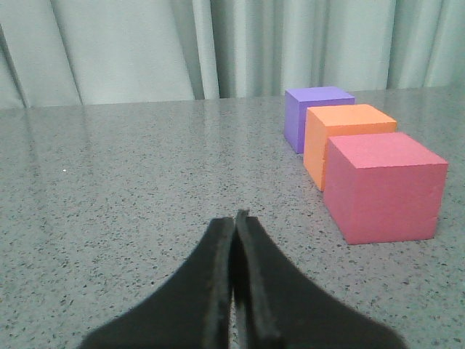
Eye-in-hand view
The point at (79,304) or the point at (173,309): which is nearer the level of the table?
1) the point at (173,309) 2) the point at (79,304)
2)
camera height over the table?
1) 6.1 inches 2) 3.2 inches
1)
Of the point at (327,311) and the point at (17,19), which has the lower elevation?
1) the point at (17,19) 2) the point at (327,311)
2)
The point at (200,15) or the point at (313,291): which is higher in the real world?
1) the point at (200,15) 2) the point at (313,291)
1)
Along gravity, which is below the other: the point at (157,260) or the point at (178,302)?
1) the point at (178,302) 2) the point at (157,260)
2)
